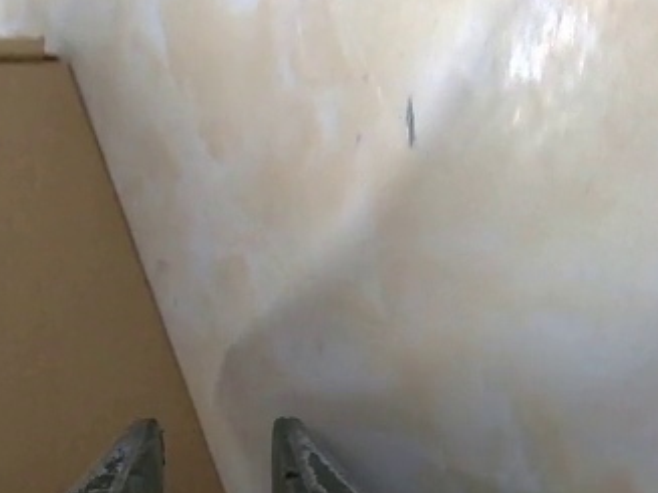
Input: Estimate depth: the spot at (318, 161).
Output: 14.0 centimetres.
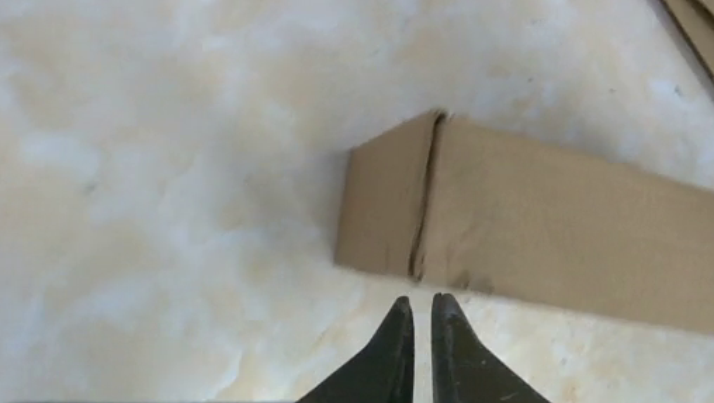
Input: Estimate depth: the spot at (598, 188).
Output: 18.3 centimetres.
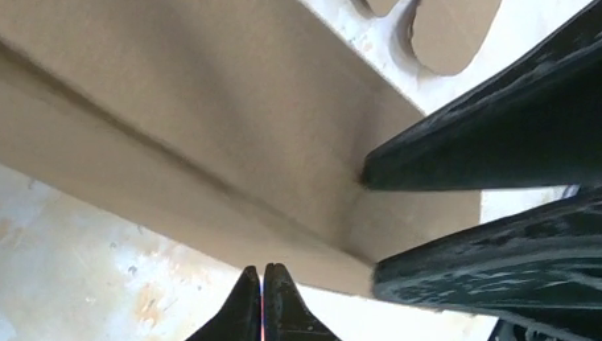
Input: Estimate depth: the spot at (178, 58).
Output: 10.2 centimetres.
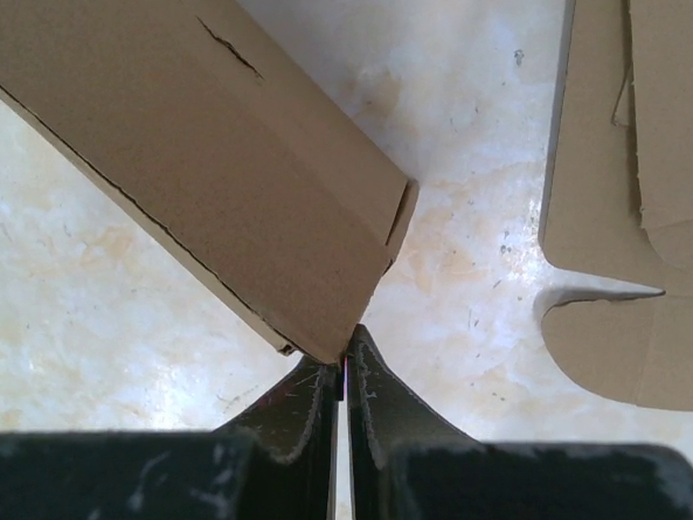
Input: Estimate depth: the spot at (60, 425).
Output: 33.5 centimetres.
